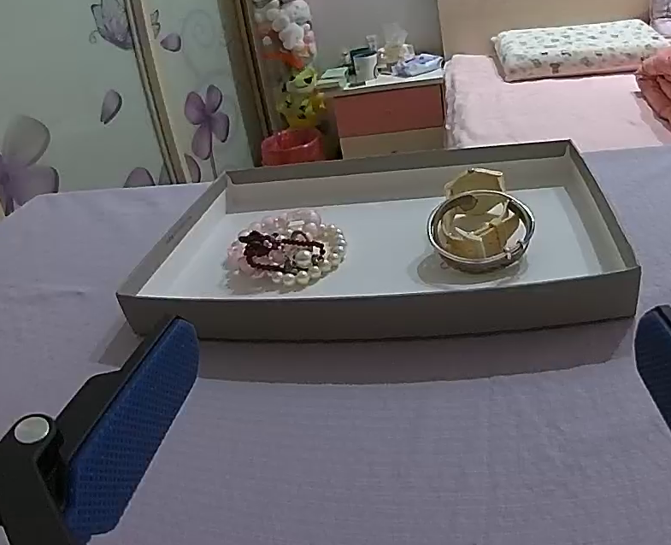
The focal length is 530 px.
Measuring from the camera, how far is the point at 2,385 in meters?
0.321

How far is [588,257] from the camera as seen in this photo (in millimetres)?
317

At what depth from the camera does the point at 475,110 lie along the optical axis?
58.40 inches

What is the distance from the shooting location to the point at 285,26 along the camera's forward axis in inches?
77.26

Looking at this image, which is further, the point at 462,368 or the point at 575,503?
the point at 462,368

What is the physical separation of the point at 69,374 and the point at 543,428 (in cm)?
29.0

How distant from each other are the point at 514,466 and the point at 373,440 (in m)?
0.067

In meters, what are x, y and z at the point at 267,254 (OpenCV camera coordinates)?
(-0.048, -0.012, 0.376)

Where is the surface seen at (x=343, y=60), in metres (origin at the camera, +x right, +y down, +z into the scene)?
(0.020, -0.926, 2.190)

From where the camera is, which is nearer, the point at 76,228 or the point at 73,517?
the point at 73,517

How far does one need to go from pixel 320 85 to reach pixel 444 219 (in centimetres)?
171.5

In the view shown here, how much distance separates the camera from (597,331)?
263 mm

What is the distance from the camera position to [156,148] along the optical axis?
1.604 metres

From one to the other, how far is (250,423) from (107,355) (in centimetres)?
13.1

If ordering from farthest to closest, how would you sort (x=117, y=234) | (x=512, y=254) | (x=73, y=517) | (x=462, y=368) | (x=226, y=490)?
(x=117, y=234) > (x=512, y=254) > (x=462, y=368) > (x=226, y=490) > (x=73, y=517)

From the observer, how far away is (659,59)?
45.08 inches

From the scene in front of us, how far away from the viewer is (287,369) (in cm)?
29.7
